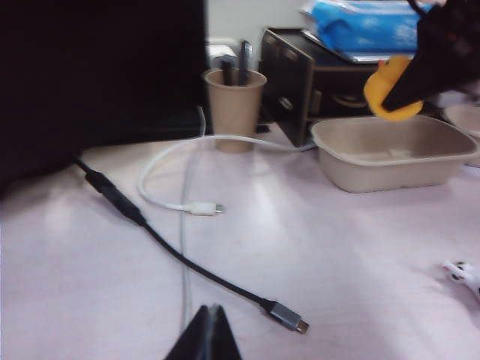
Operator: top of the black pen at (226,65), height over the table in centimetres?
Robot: 12.0 cm
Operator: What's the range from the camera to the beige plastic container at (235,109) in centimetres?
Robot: 40.7 cm
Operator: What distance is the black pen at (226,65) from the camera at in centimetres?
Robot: 36.7 cm
